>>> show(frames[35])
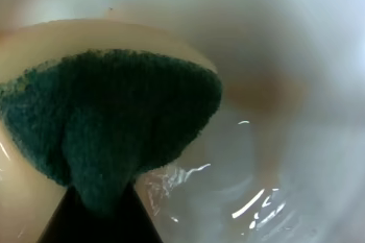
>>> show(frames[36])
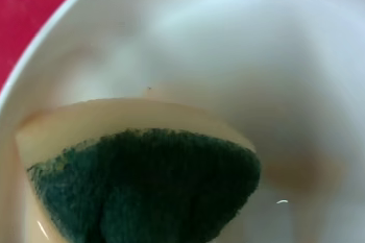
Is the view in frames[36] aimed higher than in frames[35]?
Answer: Yes
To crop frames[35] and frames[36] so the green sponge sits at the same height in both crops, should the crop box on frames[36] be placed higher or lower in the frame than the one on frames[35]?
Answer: Lower
